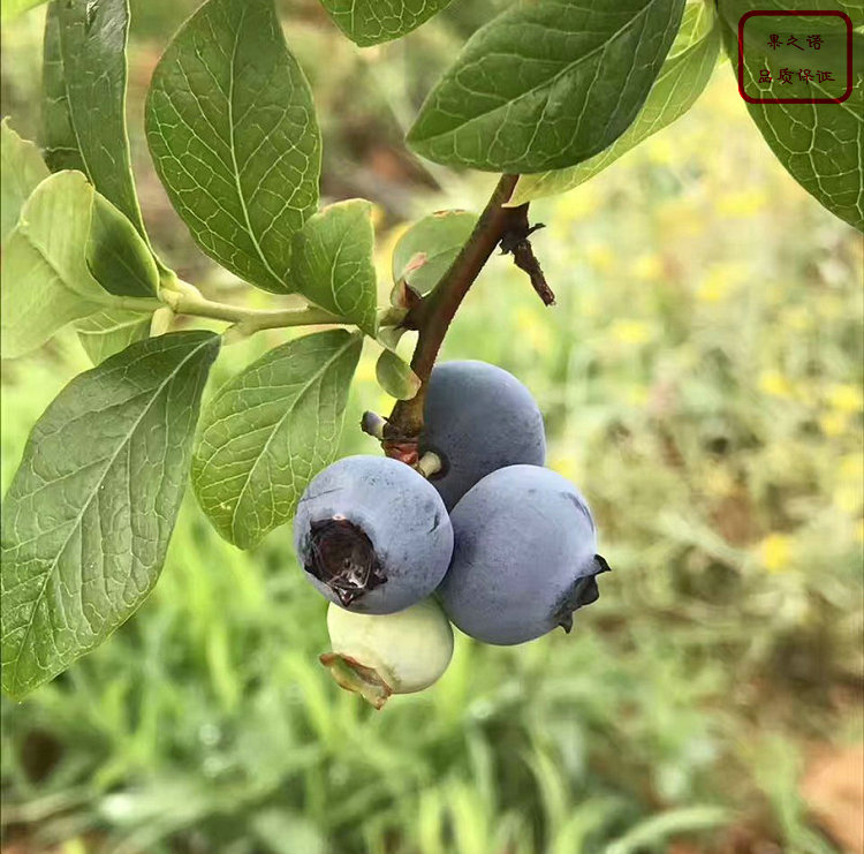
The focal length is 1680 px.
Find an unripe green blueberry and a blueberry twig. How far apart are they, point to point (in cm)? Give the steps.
Unripe green blueberry: pixel (388, 650), depth ≈ 15.8 cm
Blueberry twig: pixel (447, 309), depth ≈ 15.6 cm
Difference in the image plane ≈ 3.2 cm
Depth difference = 15.8 - 15.6 = 0.2 cm
Distance = √(difference in the image plane² + depth difference²) = √(3.2² + 0.2²) = 3.2 cm
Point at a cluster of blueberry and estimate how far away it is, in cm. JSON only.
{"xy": [446, 538], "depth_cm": 15.5}
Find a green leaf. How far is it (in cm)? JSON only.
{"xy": [273, 433], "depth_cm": 16.8}
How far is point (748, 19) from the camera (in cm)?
15.4
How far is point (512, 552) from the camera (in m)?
0.158
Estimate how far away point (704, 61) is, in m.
0.167
